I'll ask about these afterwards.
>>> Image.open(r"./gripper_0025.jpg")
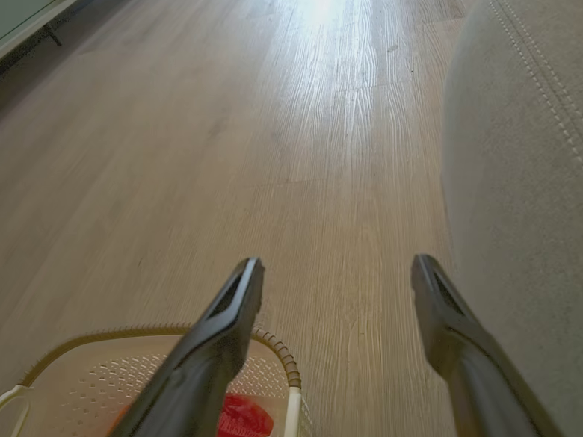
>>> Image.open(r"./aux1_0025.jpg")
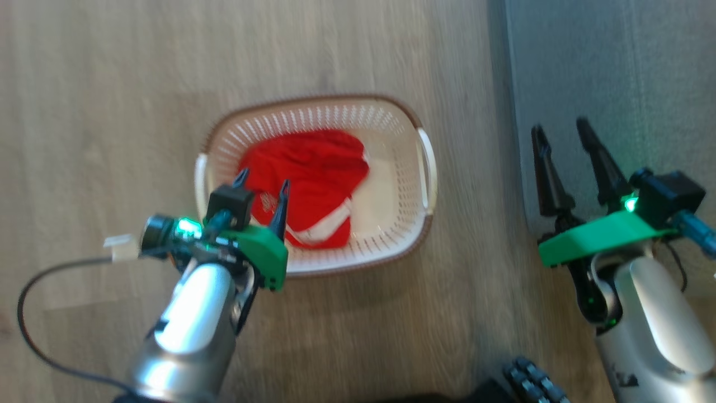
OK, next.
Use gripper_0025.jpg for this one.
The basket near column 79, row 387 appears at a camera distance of 39.2 cm.
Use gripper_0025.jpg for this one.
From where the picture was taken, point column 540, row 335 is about 18.6 cm away.
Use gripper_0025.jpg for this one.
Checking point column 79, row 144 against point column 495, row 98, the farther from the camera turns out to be point column 79, row 144.
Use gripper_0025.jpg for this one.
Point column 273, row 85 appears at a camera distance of 95.0 cm.
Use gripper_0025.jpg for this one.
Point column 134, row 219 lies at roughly 75.2 cm from the camera.
